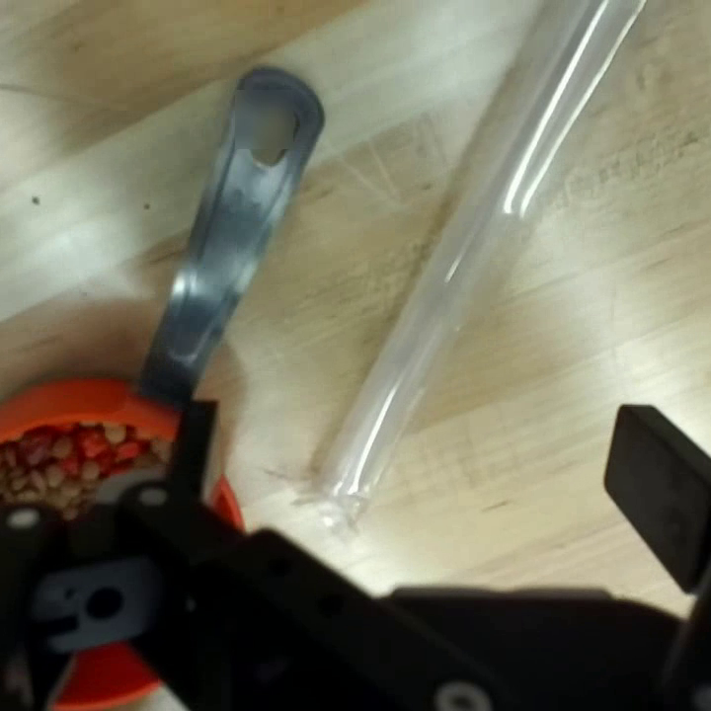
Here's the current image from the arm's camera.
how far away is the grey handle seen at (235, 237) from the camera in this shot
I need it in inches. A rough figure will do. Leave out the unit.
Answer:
7
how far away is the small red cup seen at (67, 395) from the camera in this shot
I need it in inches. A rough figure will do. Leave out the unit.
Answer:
7
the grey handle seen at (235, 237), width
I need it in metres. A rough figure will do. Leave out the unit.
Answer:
0.02
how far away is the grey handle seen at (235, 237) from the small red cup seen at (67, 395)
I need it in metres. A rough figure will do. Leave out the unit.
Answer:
0.06
